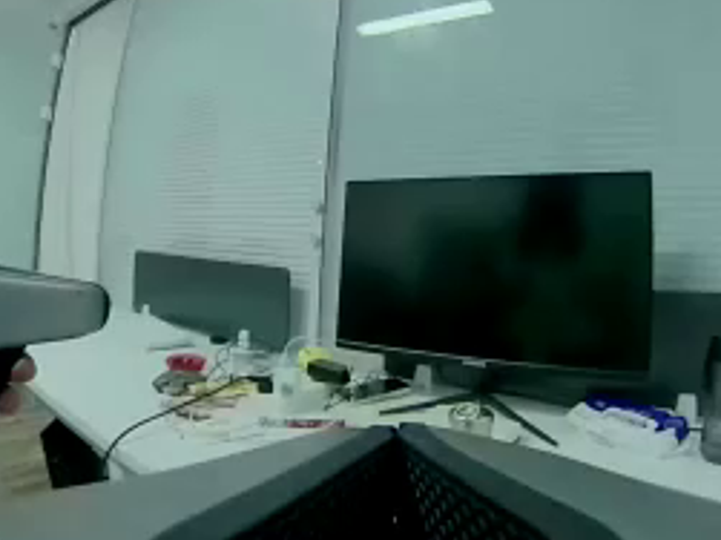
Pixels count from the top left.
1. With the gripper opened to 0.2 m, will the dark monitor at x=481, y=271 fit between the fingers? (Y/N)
N
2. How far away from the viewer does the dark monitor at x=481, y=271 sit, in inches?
31.0 in
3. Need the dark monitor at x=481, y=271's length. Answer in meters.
0.598 m
